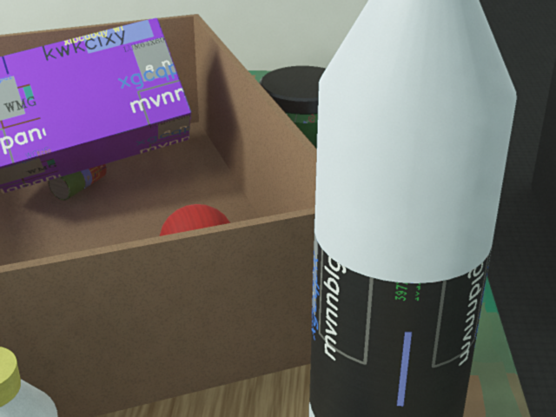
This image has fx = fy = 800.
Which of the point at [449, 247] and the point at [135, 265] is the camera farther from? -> The point at [135, 265]
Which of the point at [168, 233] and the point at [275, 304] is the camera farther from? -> The point at [168, 233]
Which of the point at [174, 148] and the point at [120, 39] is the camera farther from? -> The point at [174, 148]
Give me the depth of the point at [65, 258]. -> About 0.44 metres
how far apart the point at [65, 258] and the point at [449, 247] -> About 0.21 metres
